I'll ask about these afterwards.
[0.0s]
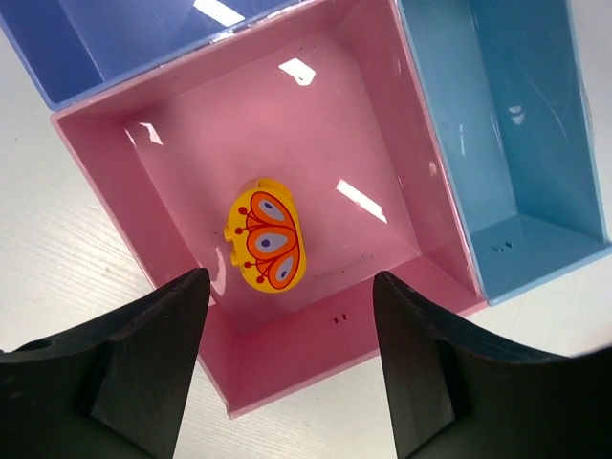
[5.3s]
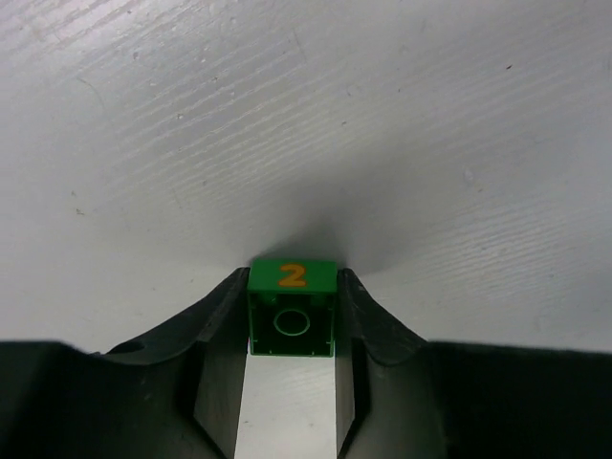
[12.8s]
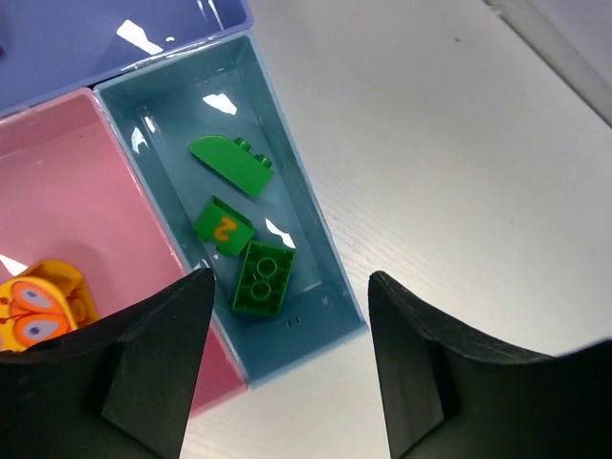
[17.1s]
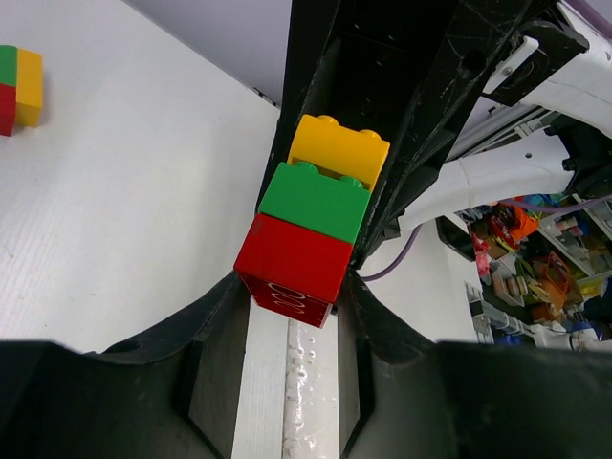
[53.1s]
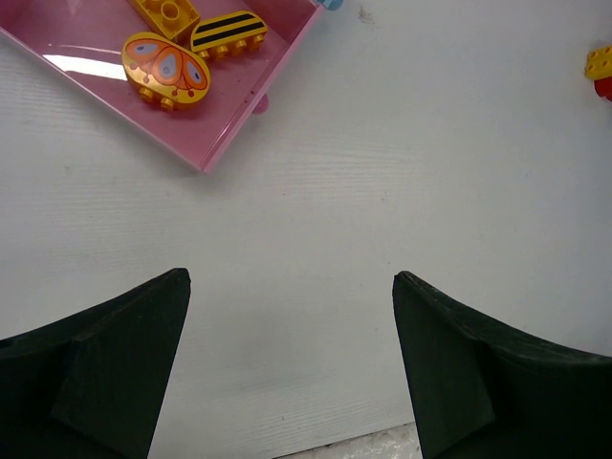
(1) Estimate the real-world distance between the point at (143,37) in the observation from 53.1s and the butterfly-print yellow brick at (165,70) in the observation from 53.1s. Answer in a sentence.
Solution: As the crow flies, the point at (143,37) in the observation from 53.1s to the butterfly-print yellow brick at (165,70) in the observation from 53.1s is 2.5 centimeters.
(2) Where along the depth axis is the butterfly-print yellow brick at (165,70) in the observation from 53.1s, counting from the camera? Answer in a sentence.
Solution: The butterfly-print yellow brick at (165,70) in the observation from 53.1s sits 27.0 centimeters from the camera.
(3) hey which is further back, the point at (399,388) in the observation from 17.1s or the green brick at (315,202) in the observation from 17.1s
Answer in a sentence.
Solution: Between the point at (399,388) in the observation from 17.1s and the green brick at (315,202) in the observation from 17.1s, the one lying at greater depth is the green brick at (315,202) in the observation from 17.1s.
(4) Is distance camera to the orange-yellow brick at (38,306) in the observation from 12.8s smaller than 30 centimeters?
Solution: Yes.
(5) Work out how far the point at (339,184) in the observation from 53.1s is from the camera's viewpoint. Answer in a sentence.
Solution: Looking through the camera, the point at (339,184) in the observation from 53.1s is about 36.7 centimeters away.
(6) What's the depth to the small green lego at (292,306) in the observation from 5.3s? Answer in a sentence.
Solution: The estimated depth of the small green lego at (292,306) in the observation from 5.3s from the camera is 12.9 centimeters.
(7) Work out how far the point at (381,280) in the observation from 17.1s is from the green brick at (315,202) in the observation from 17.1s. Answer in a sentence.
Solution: Going straight from the point at (381,280) in the observation from 17.1s to the green brick at (315,202) in the observation from 17.1s covers 54.3 centimeters.
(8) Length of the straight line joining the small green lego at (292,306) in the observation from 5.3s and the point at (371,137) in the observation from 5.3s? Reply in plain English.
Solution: Straight-line distance, the small green lego at (292,306) in the observation from 5.3s to the point at (371,137) in the observation from 5.3s: 6.2 centimeters.
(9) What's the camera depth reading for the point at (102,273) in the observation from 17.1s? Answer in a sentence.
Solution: In camera coordinates, the point at (102,273) in the observation from 17.1s has a depth of 34.1 centimeters.
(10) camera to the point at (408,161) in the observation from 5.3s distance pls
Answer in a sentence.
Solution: The distance from the camera to the point at (408,161) in the observation from 5.3s is 12.4 centimeters.
